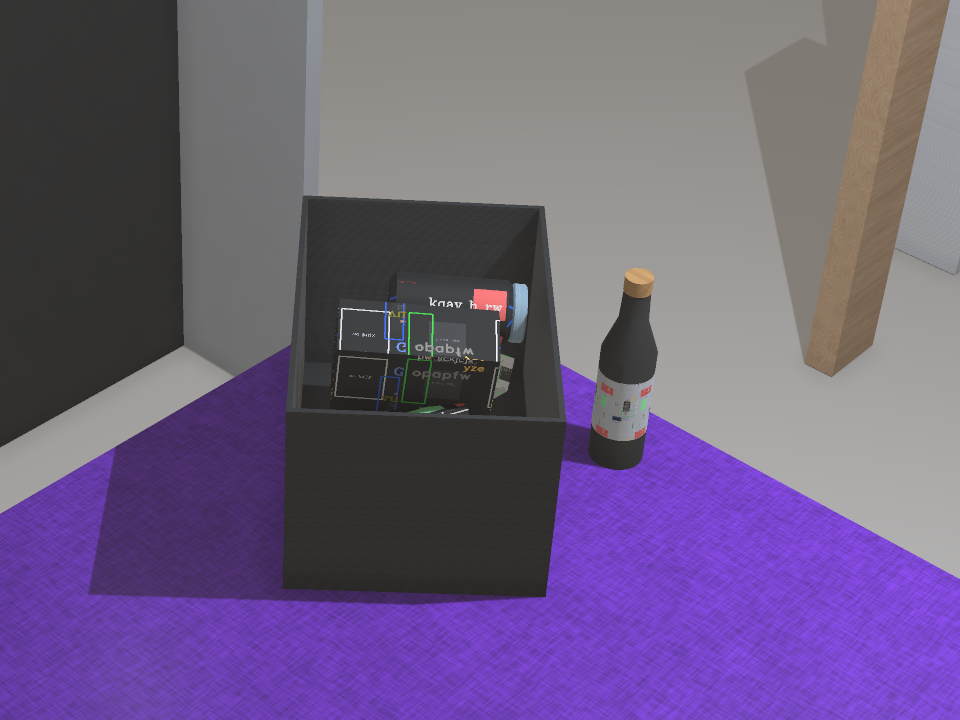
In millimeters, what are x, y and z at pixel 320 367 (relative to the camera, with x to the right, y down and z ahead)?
(-180, 8, 2304)

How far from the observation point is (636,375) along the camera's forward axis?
6.965 feet

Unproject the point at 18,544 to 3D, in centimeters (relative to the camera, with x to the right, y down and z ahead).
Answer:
(-46.0, 18.4, 203.5)

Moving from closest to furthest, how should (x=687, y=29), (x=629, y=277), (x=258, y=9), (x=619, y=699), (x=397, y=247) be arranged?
(x=619, y=699) → (x=629, y=277) → (x=397, y=247) → (x=258, y=9) → (x=687, y=29)

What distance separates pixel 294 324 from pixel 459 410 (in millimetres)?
184

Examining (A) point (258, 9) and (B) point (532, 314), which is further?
(A) point (258, 9)

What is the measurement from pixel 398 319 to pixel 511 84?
2729 millimetres

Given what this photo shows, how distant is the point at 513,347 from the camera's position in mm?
2306

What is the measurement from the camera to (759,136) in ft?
14.919

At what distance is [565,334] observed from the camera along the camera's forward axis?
3875 mm

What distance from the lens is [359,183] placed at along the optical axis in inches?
167.99

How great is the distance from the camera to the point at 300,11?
124.46 inches

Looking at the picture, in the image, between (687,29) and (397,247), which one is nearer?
(397,247)

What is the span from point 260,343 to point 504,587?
165.3 centimetres

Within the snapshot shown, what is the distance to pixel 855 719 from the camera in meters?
1.919

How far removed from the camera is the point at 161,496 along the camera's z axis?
2.109 meters

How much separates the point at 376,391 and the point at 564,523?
0.843 feet
